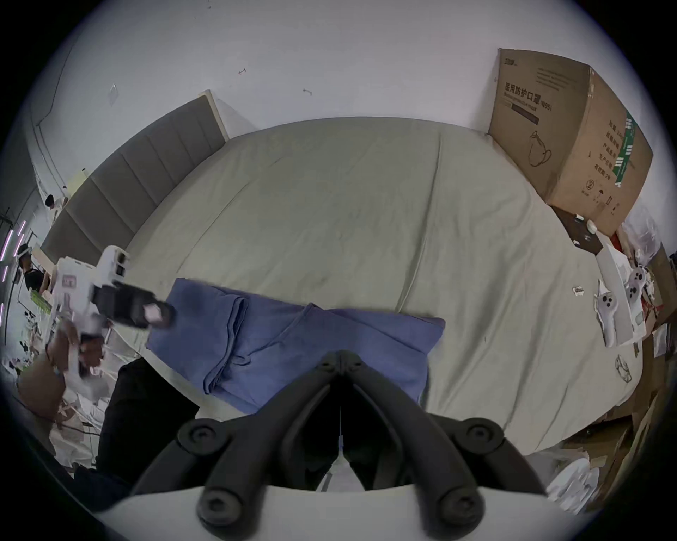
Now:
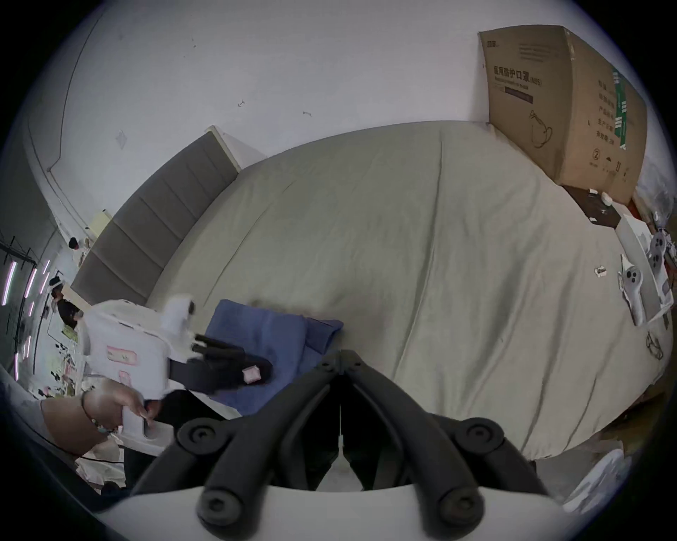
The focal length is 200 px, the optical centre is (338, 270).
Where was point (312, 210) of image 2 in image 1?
[300, 187]
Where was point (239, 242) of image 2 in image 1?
[218, 211]
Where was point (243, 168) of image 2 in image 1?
[231, 137]
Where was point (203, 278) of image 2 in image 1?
[176, 246]
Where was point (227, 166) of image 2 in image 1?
[215, 133]
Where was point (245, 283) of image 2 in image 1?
[221, 255]
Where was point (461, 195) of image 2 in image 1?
[454, 195]
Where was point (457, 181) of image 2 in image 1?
[452, 182]
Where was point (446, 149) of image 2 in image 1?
[443, 150]
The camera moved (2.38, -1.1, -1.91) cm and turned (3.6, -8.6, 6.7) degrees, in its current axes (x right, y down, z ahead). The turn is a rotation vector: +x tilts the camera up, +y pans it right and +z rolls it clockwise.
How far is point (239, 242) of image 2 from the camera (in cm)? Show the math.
Same point in image 1: (218, 211)
Lens distortion: too large to triangulate
Depth ≈ 54.0 cm
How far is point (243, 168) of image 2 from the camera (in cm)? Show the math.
Same point in image 1: (231, 137)
Lens distortion: too large to triangulate
Depth ≈ 115.8 cm
